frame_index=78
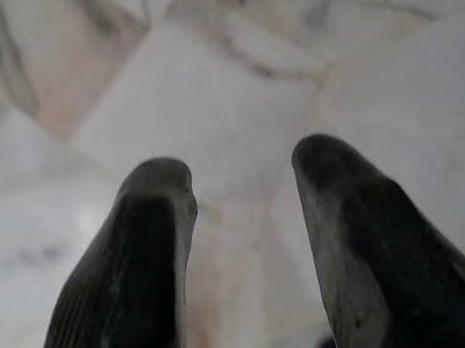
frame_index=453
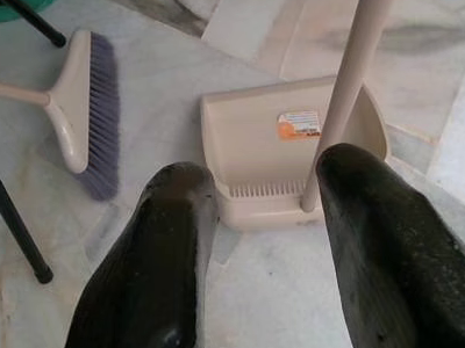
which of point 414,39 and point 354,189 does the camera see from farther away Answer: point 414,39
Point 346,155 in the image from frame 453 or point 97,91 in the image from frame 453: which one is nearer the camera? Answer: point 346,155 in the image from frame 453
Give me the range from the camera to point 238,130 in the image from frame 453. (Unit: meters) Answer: 0.736
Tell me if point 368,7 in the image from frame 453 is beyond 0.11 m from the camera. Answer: yes
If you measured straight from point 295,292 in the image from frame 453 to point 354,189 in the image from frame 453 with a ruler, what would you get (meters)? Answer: 0.599
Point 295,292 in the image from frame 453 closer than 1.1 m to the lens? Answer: yes
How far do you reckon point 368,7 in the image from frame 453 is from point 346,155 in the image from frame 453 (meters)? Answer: 0.179
